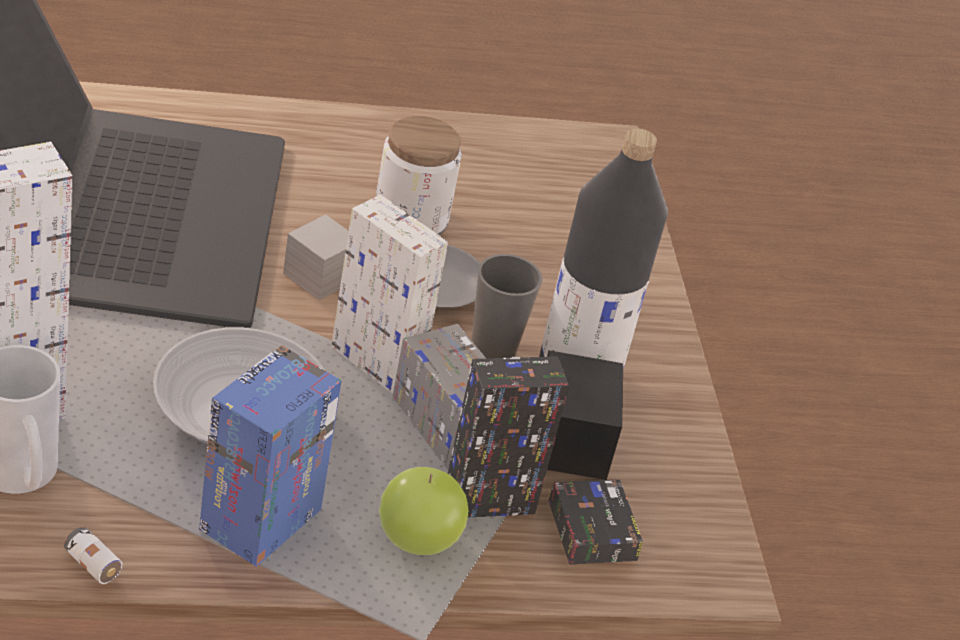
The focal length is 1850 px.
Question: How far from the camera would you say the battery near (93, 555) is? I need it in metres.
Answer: approx. 1.62 m

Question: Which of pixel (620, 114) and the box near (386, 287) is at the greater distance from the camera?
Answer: pixel (620, 114)

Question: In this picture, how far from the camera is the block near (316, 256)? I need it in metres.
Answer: approx. 1.94 m

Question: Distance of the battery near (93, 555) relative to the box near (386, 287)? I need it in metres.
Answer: approx. 0.39 m

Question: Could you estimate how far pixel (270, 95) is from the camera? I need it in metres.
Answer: approx. 3.73 m

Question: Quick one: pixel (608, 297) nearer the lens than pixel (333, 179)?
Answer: yes

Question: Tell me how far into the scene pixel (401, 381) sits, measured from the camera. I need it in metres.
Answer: approx. 1.84 m

